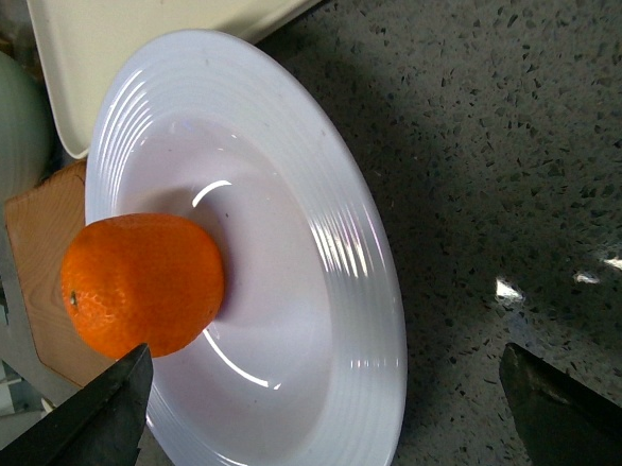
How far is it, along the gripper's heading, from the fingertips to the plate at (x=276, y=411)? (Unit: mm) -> 55 mm
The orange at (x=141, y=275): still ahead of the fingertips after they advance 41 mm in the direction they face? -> yes
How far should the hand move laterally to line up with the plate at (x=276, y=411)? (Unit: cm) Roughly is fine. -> left by 1 cm
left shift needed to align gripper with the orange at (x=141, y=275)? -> yes
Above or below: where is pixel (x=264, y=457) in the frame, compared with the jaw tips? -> below
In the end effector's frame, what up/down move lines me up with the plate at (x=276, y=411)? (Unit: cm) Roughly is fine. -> down by 9 cm
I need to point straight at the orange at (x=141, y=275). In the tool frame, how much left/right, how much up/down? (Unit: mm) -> left by 65 mm, down by 22 mm
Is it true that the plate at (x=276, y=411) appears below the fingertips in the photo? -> yes
